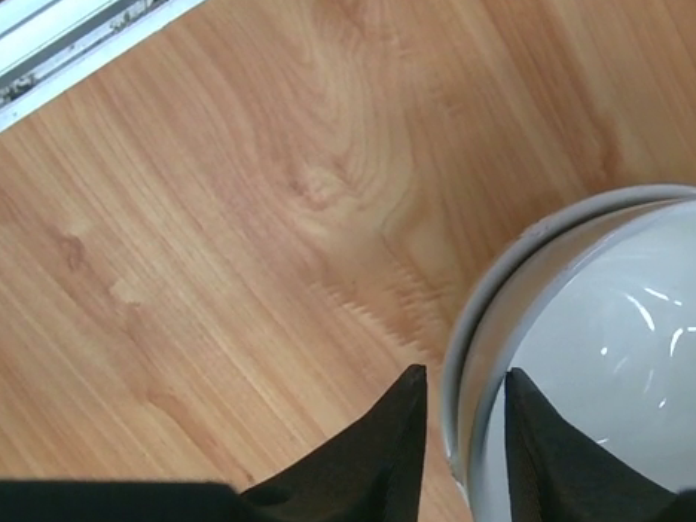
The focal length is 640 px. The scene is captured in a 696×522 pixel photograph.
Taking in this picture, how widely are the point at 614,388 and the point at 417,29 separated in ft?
0.43

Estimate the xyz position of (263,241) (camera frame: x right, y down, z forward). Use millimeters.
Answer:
(-27, -6, 228)

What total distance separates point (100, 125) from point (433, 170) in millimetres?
108

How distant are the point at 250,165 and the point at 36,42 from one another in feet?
0.29

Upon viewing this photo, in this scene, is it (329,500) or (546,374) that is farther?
(546,374)

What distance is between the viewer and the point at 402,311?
0.23 meters

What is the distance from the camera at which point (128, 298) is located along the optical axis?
233mm

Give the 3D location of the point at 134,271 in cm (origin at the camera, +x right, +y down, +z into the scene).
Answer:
(-7.0, 0.4, 23.2)

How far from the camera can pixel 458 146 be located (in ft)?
0.72

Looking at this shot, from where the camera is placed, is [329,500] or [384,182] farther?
[384,182]

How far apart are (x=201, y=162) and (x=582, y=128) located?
0.13m

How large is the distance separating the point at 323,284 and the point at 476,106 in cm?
8.1

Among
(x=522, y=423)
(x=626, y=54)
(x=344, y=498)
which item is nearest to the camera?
(x=344, y=498)

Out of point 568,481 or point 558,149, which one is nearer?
point 568,481

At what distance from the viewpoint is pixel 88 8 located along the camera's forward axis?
0.799ft

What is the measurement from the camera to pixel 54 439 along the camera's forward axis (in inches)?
9.52

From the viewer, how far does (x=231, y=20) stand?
0.718 ft

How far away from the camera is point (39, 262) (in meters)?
0.23

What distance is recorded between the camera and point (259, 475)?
0.789ft

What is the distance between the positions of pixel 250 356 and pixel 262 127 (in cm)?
7.9

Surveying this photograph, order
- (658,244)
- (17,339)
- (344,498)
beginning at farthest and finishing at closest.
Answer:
(17,339) → (658,244) → (344,498)

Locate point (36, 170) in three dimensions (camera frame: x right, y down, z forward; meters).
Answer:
(-0.098, -0.029, 0.229)

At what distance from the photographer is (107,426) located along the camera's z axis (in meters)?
0.24
